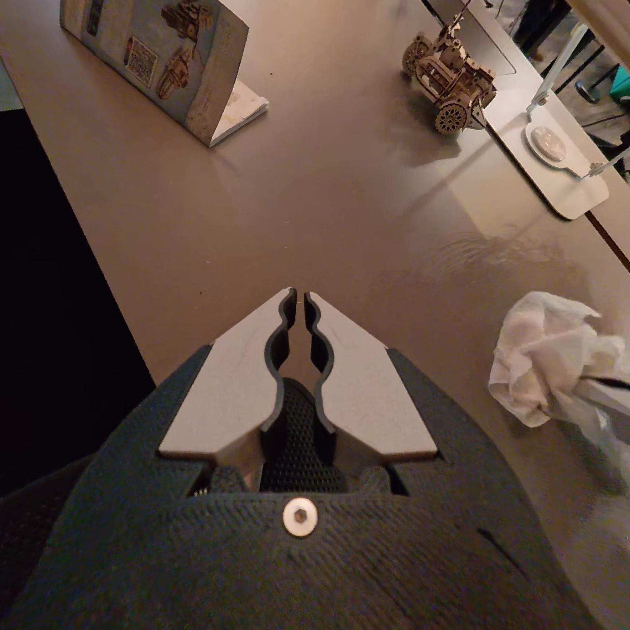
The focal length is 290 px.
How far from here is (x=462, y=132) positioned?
40.4 cm

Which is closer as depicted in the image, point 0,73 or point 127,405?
point 127,405

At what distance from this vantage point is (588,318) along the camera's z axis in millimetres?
356

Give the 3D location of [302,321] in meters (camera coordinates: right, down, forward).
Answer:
(-0.006, 0.003, 0.128)

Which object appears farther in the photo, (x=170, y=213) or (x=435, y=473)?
(x=170, y=213)

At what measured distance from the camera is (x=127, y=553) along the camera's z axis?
1.71 inches

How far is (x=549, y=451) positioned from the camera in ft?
0.891

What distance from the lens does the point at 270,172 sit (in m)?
0.274

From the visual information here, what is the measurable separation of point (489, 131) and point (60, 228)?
0.582 m

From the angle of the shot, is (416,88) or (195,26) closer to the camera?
(195,26)

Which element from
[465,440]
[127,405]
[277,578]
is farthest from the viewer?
[127,405]

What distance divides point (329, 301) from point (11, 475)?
243 mm

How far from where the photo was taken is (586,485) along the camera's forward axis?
271 mm

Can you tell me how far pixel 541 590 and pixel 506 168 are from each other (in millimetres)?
492

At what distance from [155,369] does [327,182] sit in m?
0.232

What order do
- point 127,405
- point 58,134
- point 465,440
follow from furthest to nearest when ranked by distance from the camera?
point 58,134, point 127,405, point 465,440

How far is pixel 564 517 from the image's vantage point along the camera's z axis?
25.3 centimetres

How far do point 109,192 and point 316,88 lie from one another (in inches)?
10.17

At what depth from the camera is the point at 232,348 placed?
0.309 feet

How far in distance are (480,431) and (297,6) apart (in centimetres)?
52.6

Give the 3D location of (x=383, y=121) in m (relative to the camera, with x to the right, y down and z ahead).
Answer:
(0.081, -0.234, 0.356)

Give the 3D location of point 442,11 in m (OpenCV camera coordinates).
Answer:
(0.212, -0.513, 0.506)

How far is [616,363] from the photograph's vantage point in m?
0.273
